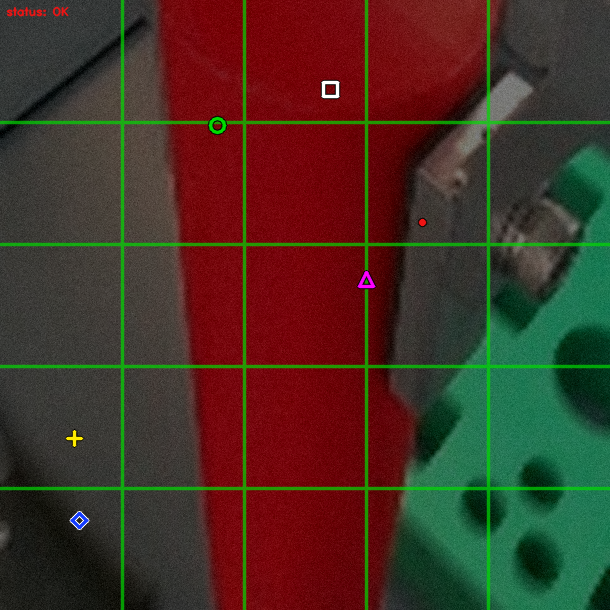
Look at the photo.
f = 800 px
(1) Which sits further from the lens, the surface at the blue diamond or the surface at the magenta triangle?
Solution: surface at the blue diamond
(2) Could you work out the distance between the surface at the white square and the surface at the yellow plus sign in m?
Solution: 0.371
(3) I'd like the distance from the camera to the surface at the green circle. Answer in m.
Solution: 0.117
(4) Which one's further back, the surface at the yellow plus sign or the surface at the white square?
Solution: surface at the yellow plus sign
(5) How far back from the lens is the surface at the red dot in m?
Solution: 0.114
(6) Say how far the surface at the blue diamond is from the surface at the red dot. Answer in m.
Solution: 0.290
